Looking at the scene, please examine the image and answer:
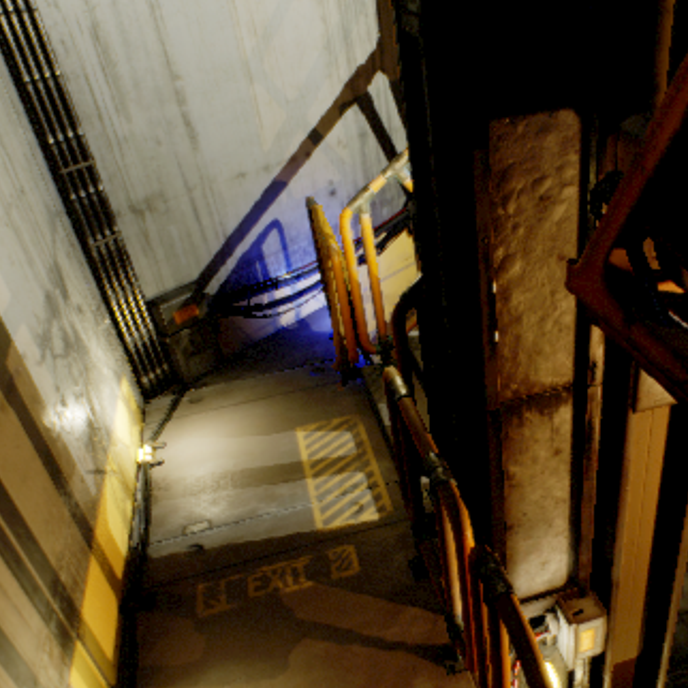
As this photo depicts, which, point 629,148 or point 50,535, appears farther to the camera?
point 50,535

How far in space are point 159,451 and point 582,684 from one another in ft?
12.2

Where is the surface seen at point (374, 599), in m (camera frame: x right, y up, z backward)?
(0.19, -1.55, -3.99)

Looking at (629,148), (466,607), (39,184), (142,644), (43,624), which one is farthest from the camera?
(39,184)

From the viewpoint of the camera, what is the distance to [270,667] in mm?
3712

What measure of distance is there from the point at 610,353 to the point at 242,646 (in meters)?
2.63

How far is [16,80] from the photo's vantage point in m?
5.39

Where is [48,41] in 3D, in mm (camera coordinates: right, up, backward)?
(-1956, 2015, -5417)

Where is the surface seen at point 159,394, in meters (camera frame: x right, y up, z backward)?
(-1.62, -0.50, -6.56)

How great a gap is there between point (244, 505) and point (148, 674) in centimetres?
139

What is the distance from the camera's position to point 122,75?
19.3 feet

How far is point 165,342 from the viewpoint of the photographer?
6.54 metres

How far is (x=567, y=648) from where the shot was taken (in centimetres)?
355

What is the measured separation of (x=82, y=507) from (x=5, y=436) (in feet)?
2.89

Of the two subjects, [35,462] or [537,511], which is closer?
[537,511]

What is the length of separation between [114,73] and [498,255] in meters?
4.20

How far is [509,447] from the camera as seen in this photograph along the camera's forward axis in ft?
10.2

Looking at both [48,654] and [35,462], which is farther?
[35,462]

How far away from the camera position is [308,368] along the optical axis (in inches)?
261

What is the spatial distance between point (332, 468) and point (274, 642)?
5.14ft

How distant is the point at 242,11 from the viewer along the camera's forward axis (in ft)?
21.1

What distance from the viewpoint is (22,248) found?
178 inches

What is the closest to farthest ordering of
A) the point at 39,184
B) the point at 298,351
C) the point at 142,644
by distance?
1. the point at 142,644
2. the point at 39,184
3. the point at 298,351
